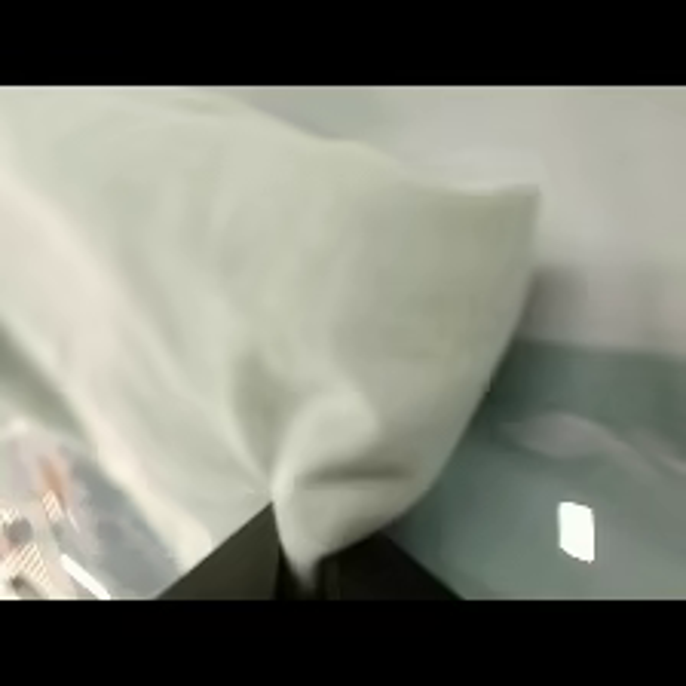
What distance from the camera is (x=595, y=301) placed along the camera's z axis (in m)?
0.132

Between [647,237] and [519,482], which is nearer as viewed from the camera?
[647,237]

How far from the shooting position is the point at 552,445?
0.152 metres

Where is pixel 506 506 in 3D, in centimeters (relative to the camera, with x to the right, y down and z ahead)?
(5.0, 3.0, 17.0)

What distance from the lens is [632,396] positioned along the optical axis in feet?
0.440

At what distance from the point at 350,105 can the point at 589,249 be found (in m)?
0.064

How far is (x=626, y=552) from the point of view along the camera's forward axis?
0.486 feet

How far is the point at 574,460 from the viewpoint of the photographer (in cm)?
15.0

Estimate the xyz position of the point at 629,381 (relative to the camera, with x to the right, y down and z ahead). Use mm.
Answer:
(63, 0, 133)

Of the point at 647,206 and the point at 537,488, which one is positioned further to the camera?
the point at 537,488

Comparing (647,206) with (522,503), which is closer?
(647,206)

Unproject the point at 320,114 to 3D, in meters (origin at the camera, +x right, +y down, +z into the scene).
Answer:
(0.005, -0.064, 0.169)

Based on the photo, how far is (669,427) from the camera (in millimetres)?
131

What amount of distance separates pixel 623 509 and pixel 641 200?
6.4 centimetres

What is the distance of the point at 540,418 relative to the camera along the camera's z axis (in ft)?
0.499

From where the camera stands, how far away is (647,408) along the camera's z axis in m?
0.133

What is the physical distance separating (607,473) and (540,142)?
68 mm

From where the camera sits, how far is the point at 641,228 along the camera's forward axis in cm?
11.9

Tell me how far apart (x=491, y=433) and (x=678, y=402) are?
4.5 centimetres

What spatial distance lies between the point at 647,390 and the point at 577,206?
0.037 meters

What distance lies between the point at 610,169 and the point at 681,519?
6.8cm
